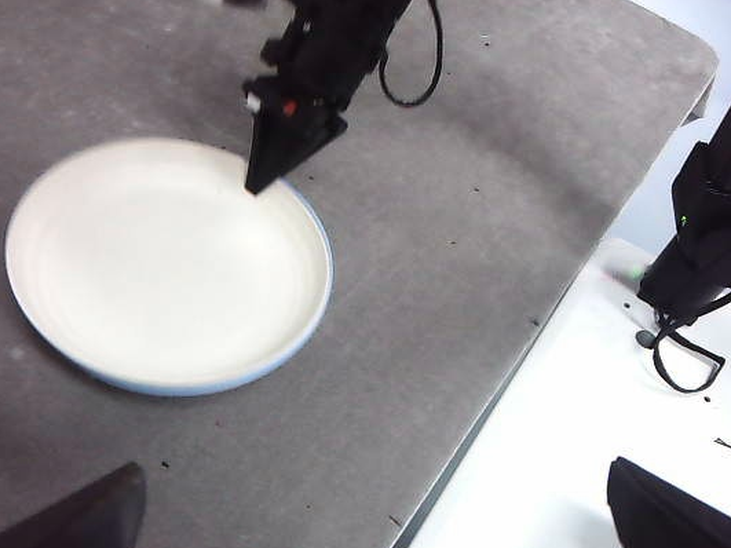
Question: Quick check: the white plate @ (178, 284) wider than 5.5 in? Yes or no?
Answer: Yes.

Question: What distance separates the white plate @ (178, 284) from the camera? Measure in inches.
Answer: 18.7 in.

